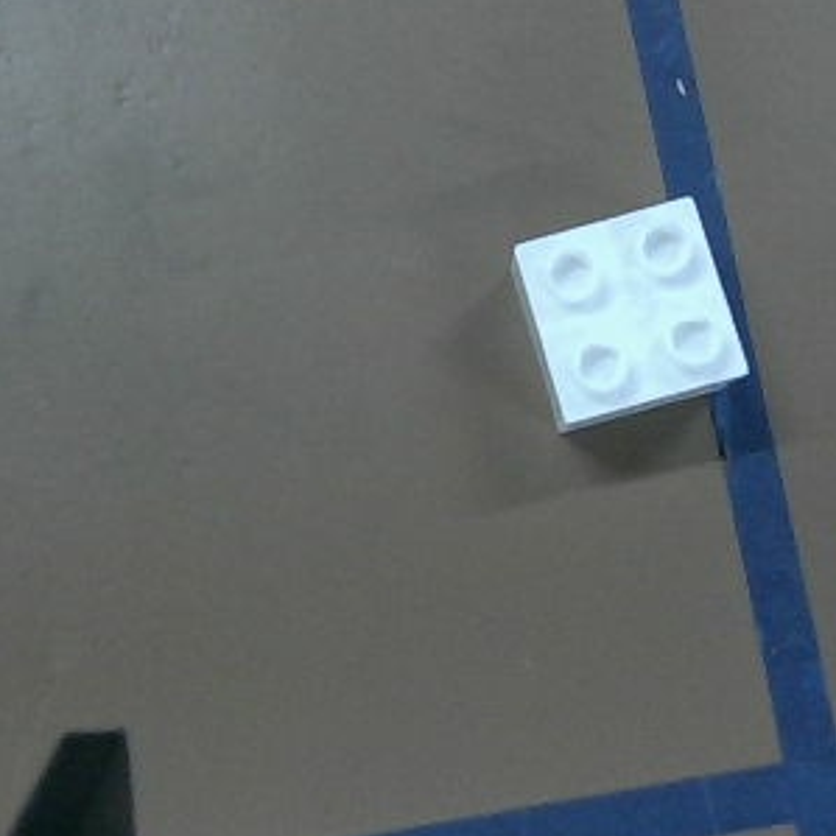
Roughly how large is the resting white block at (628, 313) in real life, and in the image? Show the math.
True span ~ 3.2 cm
Edges: (535, 341), (720, 286)
Apparent span = sqrt((720 - 535)**2 + (341 - 286)**2) = 193 px
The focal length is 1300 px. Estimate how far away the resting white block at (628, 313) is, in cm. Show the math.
Depth = focal length * true span / apparent span = 1300 * 3.2 / 193 = 21.6 cm
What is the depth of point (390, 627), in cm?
22.8
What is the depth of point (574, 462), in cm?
23.3
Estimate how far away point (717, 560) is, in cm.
22.9
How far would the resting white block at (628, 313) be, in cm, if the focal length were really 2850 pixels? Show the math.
Depth = focal length * true span / apparent span = 2850 * 3.2 / 193 = 47.3 cm
